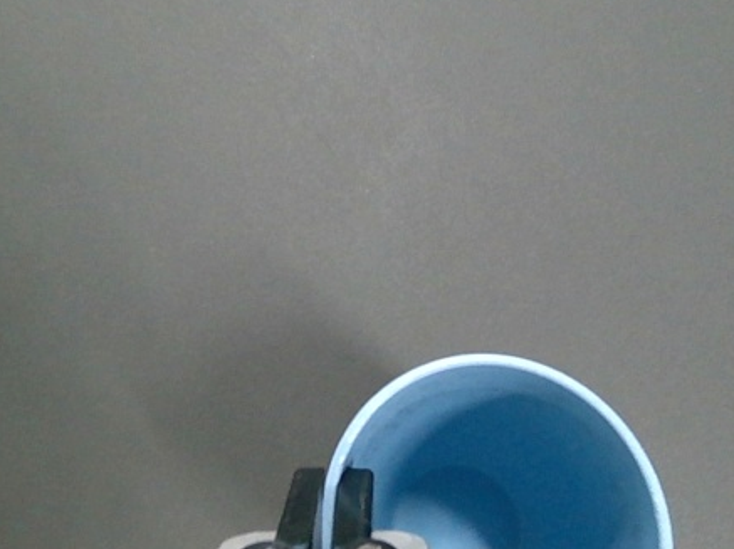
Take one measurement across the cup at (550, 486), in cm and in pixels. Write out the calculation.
Real size ≈ 7.7 cm
Opposite edges: (351, 424), (670, 524)
Size in the image = √((670 − 351)² + (524 − 424)²) = 334 px
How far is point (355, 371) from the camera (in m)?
0.26
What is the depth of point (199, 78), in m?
0.28
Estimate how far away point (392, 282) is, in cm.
26.6
